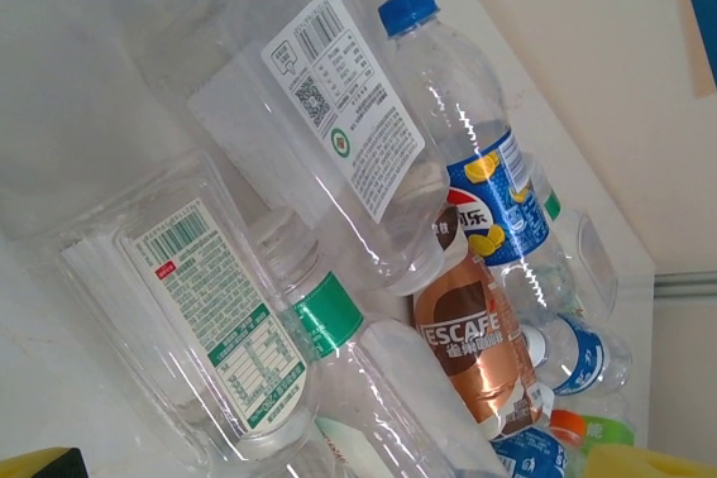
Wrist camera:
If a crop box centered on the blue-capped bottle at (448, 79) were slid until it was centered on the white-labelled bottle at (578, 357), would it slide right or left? right
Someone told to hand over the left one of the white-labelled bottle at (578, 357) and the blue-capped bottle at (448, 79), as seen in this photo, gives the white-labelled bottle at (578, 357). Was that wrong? yes
